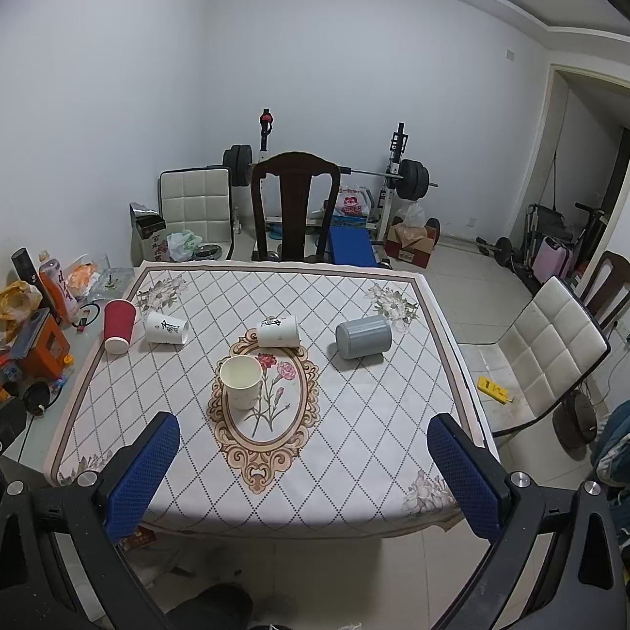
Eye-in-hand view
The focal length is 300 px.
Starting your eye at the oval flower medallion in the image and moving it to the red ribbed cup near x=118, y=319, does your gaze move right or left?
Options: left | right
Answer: left
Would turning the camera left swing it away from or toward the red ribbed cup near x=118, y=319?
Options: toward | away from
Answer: toward
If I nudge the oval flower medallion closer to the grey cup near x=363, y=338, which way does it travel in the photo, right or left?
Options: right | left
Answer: right
